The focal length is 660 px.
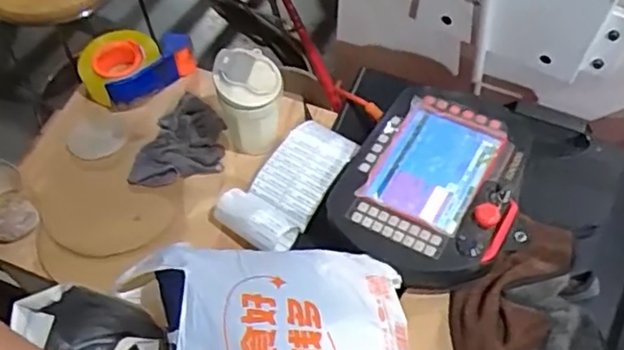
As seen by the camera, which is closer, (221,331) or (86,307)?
(221,331)

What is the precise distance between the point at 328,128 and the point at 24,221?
0.442m

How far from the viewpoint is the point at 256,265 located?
2.429 feet

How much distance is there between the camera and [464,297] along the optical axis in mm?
801

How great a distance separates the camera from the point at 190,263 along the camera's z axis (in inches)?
28.63

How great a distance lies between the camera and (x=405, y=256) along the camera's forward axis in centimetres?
79.3

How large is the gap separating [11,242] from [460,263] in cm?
60.2

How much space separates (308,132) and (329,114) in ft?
0.197

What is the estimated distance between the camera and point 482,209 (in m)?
0.786

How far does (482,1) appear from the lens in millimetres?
1005

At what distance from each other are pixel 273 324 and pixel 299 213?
242 mm

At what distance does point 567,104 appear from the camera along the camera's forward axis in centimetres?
114.0

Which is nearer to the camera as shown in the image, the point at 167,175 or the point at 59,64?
the point at 167,175

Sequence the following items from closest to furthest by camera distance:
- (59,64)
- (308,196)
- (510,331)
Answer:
(510,331)
(308,196)
(59,64)

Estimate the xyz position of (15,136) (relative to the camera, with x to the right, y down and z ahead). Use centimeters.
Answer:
(-77.3, -10.0, 170.7)

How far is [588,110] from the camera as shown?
113.1 centimetres

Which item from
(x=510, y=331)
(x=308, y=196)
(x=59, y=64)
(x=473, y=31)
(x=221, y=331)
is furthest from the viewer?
(x=59, y=64)

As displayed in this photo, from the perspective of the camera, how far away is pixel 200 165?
3.079 feet

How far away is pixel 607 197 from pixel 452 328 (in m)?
0.308

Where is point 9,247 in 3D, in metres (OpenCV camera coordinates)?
(-0.417, 0.100, 0.903)

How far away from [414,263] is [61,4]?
0.923m

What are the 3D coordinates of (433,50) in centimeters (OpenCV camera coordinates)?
(22.3, -22.8, 120.1)
